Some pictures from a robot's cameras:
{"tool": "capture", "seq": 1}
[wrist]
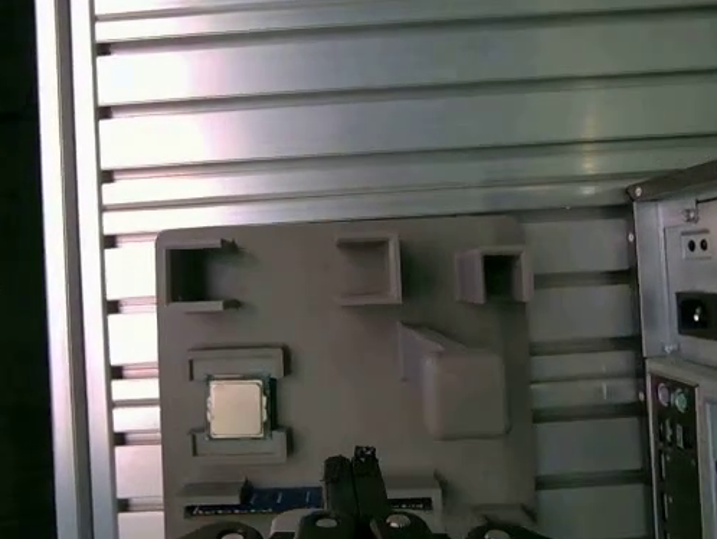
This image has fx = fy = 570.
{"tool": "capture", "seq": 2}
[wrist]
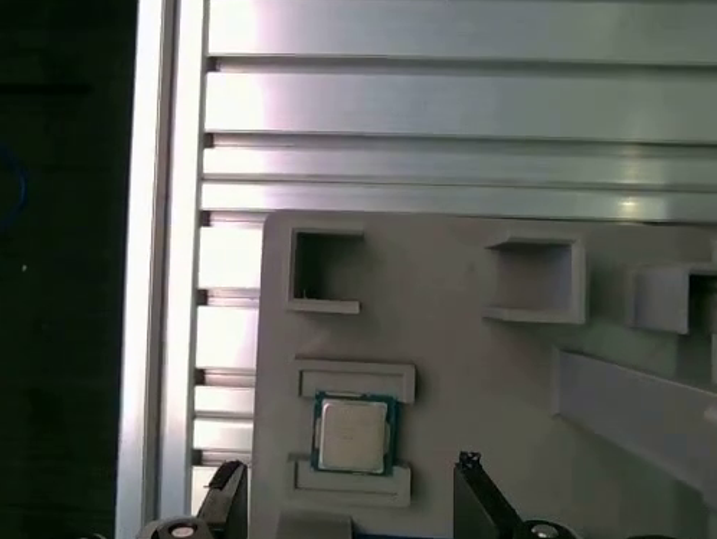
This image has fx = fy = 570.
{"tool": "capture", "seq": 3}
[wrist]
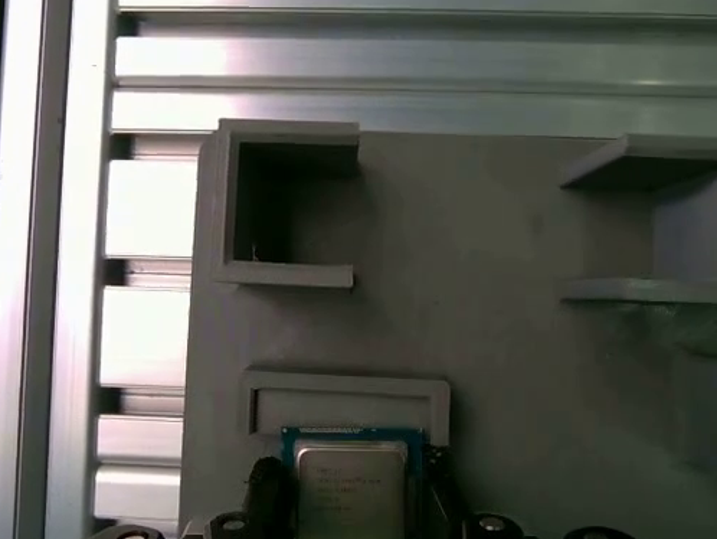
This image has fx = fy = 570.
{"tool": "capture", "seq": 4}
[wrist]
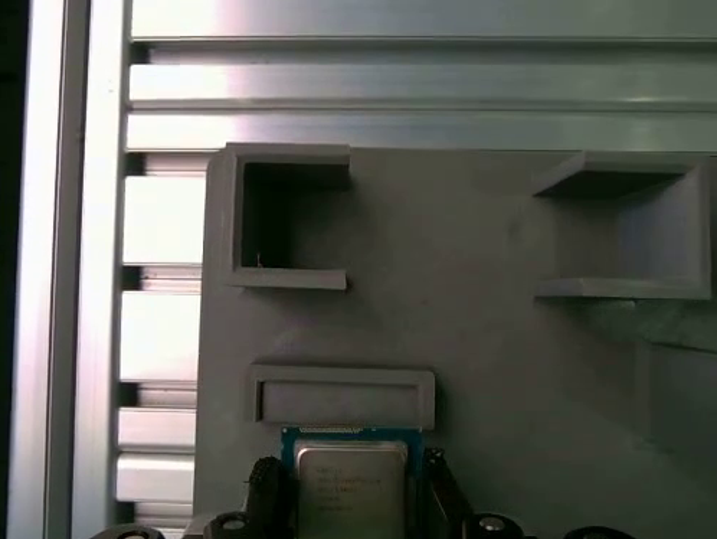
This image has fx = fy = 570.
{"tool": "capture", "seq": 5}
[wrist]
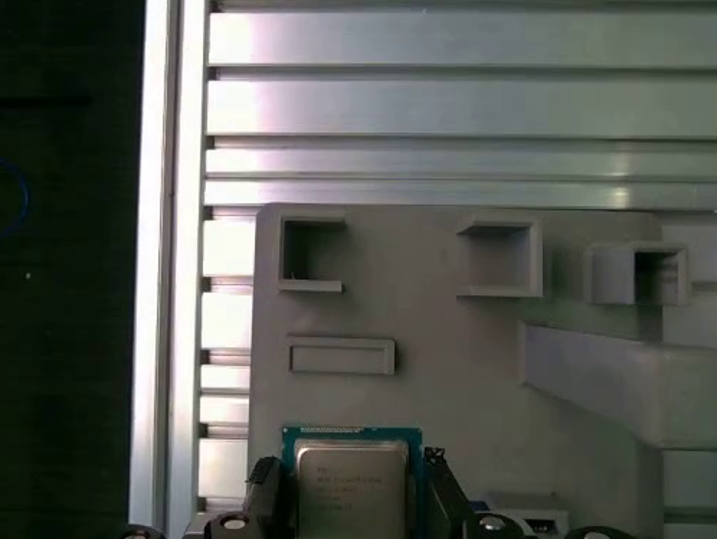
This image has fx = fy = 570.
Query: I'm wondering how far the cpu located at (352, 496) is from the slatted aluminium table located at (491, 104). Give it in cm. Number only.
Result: 24.2
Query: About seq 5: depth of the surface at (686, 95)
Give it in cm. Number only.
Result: 32.5
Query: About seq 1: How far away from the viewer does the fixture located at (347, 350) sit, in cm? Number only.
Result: 33.8
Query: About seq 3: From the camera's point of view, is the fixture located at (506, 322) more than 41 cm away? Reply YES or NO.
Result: NO
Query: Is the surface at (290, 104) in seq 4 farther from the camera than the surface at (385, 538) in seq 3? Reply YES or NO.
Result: YES
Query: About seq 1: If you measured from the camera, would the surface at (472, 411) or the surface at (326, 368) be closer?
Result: surface at (472, 411)
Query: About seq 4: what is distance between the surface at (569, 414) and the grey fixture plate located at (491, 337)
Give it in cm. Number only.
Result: 3.5
